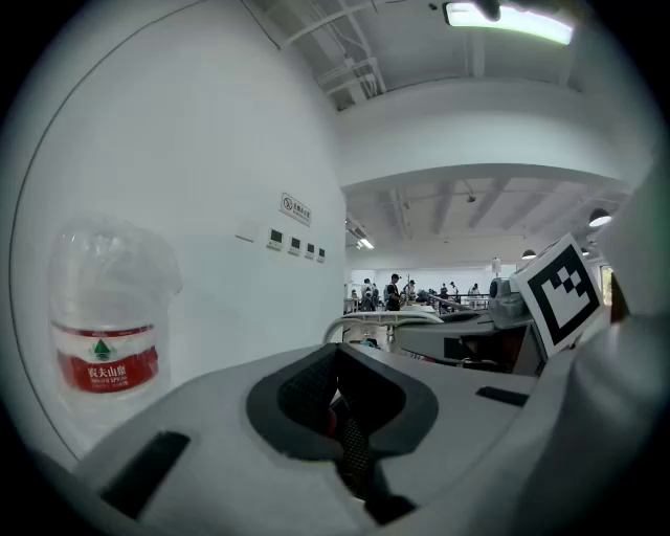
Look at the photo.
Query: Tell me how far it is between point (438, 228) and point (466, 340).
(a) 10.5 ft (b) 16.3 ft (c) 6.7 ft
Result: b
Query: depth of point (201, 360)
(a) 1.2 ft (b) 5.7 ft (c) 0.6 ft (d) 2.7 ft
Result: a
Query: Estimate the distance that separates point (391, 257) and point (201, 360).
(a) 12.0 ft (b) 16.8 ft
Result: b
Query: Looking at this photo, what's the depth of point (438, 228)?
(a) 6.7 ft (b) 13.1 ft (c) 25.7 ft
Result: b
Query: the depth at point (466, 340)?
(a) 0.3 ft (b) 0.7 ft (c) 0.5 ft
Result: a
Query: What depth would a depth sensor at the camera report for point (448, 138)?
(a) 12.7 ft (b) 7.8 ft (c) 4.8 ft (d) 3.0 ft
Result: d
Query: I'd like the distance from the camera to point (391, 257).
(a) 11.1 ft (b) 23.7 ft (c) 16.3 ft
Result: c
